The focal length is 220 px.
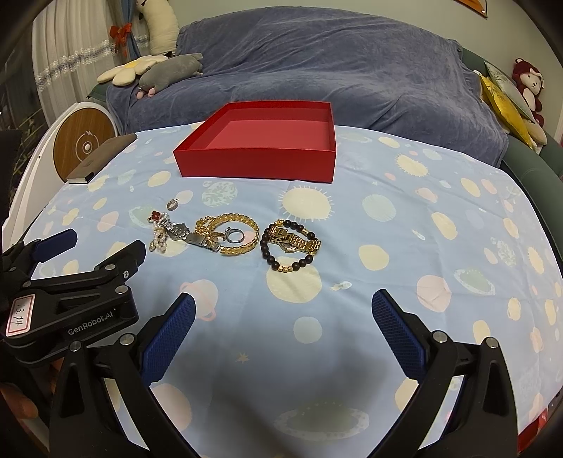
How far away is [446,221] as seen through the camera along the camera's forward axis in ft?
0.79

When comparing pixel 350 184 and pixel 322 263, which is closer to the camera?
pixel 322 263

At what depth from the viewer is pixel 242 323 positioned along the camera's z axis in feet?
0.56

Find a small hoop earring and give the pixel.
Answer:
[172, 203]

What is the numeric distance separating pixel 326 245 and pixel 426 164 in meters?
0.29

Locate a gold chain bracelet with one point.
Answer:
(242, 232)

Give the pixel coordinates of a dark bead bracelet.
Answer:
[287,246]

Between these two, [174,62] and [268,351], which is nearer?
[268,351]

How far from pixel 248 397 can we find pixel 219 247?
15.3 cm

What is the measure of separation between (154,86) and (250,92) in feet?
2.06

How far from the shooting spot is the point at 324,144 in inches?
14.45

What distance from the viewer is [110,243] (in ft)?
0.76

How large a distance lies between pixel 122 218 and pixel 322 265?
292 millimetres

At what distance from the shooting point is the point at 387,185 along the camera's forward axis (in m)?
0.29

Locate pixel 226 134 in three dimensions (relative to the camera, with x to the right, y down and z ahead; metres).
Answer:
(-0.116, -0.198, 0.417)

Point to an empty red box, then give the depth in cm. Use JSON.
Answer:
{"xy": [256, 162], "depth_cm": 28.5}

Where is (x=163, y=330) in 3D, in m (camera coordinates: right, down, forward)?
(-0.048, 0.041, 0.071)

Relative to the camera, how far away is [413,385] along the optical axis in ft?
0.40

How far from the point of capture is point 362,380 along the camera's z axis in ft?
0.44

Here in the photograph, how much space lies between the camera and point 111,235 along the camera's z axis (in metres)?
0.24

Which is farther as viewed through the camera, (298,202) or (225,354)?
(298,202)
